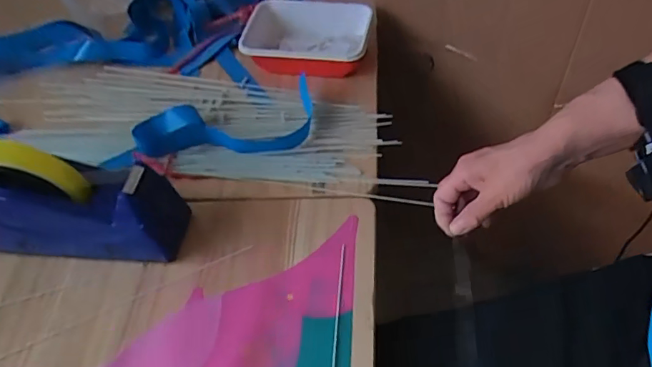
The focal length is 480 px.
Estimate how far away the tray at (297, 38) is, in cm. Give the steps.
Endpoints: (241, 34), (368, 40)
True size: about 17.3 cm
Size in the image = sqrt((368 - 241)^2 + (40 - 34)^2) = 127 px
Distance from the camera = focal length * true size / size in the image = 480 * 17.3 / 127 = 65.4 cm
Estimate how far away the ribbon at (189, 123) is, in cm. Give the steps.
Endpoints: (103, 162), (314, 112)
True size: about 26.1 cm
Size in the image = sqrt((314 - 103)^2 + (162 - 112)^2) = 217 px
Distance from the camera = focal length * true size / size in the image = 480 * 26.1 / 217 = 57.7 cm
